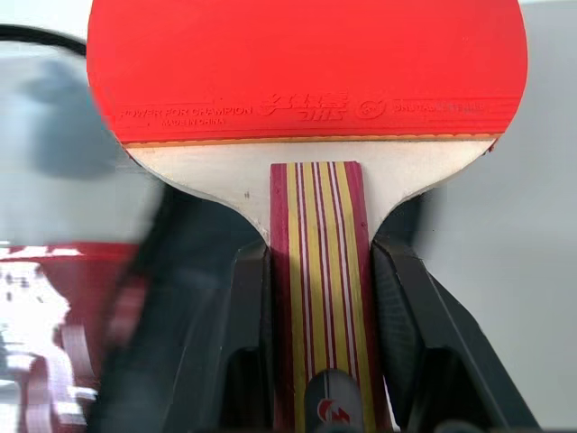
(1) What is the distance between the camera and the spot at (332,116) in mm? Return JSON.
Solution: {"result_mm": 105}
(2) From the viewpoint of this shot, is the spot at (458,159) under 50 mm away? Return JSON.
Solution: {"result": false}
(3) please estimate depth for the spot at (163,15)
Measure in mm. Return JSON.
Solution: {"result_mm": 103}
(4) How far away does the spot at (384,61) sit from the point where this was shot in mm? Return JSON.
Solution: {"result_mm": 105}
